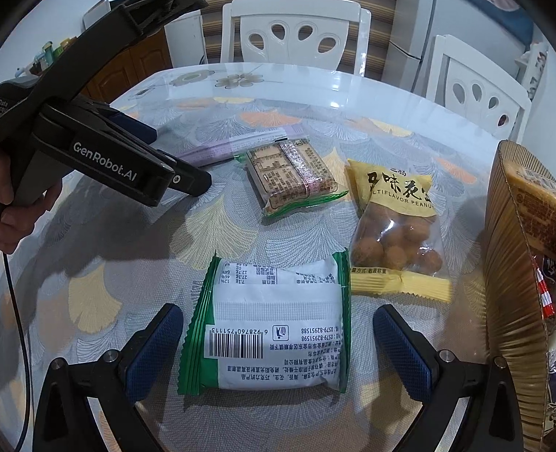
Comparing the spot at pixel 381,98 and the spot at pixel 105,288, the more distant object is the spot at pixel 381,98.
The camera is separated from the spot at pixel 208,146 by one hundred sixty-five millimetres.
Subtracting the depth of the spot at pixel 254,363 from that of the spot at pixel 161,289 gives thirty-one millimetres.
From where the picture was taken, the spot at pixel 208,384 is about seventy-one millimetres away.
The photo places the spot at pixel 284,409 at a depth of seventy-six millimetres.
In the real scene, the spot at pixel 284,409 and the spot at pixel 381,98 are separated by three hundred sixty-eight millimetres, point to point.
In the real scene, the spot at pixel 254,363 and the spot at pixel 208,384 are separated by twenty-two millimetres, point to point.
